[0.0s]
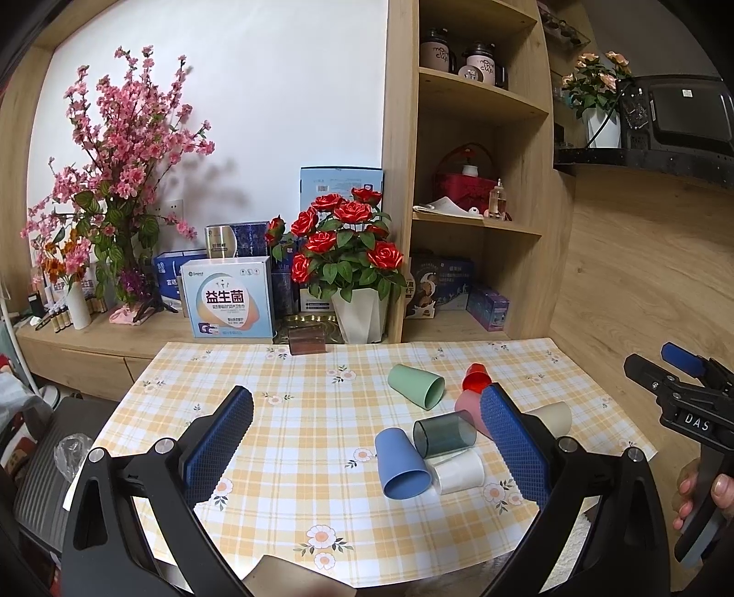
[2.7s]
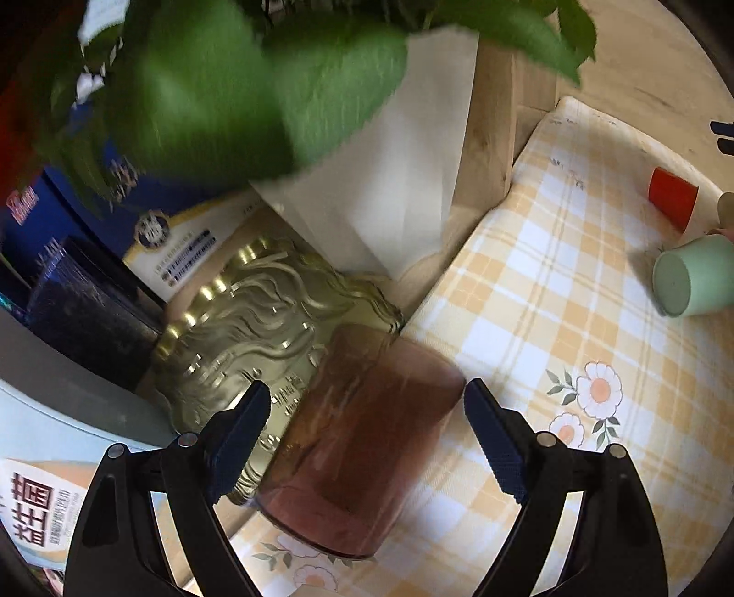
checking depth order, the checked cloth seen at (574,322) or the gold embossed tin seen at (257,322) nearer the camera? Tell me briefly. The checked cloth, by the look of it.
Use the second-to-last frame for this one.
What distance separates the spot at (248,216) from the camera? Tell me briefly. Around 950 millimeters.
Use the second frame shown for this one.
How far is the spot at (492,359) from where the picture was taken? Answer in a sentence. The camera is 169 millimeters from the spot at (492,359).
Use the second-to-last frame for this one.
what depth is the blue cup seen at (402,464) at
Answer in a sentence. The depth is 337 millimeters.
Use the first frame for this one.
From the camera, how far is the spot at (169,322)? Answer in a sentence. Its depth is about 862 millimeters.
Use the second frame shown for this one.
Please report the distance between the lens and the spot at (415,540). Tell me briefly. Around 118 millimeters.
